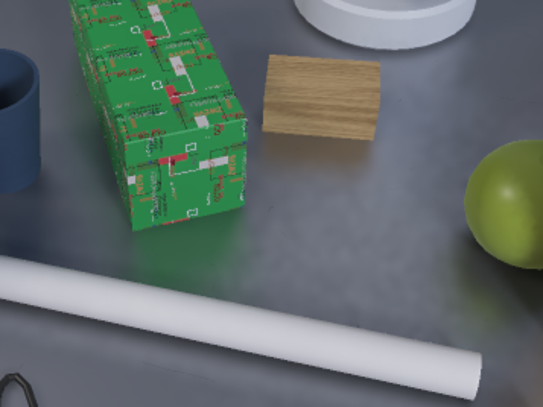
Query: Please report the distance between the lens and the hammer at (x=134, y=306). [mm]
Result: 494
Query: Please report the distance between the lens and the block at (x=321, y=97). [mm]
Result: 601
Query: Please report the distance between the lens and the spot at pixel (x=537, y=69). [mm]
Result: 684
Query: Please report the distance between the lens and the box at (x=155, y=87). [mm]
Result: 537
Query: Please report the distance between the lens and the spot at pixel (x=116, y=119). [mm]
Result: 518
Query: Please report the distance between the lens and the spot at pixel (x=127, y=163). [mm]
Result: 515
